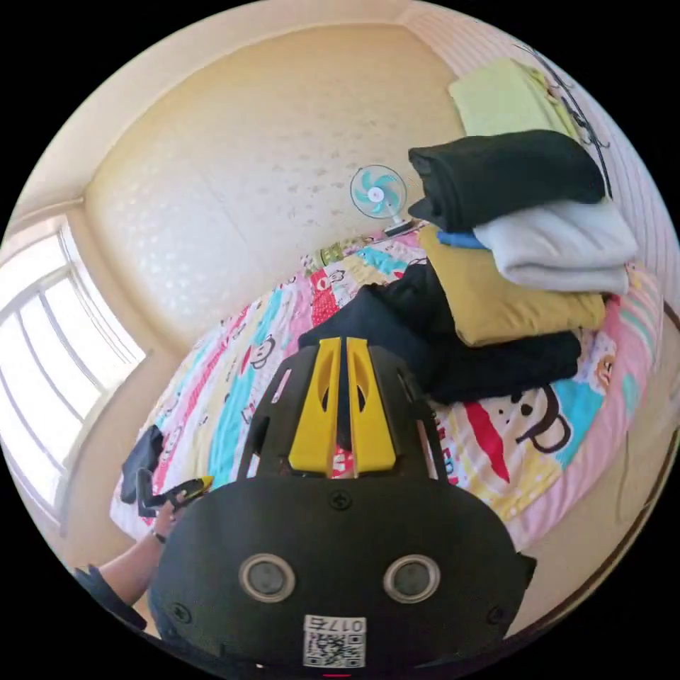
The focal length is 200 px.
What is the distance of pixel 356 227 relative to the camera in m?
1.725

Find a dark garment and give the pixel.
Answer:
[142, 457]

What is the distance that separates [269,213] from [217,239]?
600 mm

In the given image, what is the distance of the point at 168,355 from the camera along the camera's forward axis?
202.3 centimetres

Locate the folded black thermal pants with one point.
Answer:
(386, 319)

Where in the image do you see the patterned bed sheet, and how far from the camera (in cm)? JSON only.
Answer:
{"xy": [234, 397], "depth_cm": 71.8}

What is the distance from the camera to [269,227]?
64.20 inches

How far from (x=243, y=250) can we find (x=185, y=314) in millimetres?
1104

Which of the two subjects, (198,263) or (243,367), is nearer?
(243,367)

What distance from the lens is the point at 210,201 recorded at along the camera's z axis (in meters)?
1.378

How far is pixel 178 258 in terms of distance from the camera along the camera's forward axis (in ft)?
5.272

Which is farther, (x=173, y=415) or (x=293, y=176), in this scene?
(x=293, y=176)

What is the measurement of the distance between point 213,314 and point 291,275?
1051 mm

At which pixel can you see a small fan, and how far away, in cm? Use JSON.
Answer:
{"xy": [377, 191], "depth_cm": 144.9}

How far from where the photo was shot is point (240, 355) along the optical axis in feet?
3.291

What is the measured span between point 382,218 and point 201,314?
223.9 centimetres

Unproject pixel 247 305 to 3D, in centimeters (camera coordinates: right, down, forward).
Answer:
(-103.9, -45.0, 202.3)

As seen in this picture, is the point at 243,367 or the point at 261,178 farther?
the point at 261,178

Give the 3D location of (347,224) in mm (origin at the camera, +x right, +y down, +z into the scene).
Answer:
(58, -1167, 1701)

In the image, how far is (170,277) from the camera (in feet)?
5.541

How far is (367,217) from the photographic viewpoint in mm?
1674
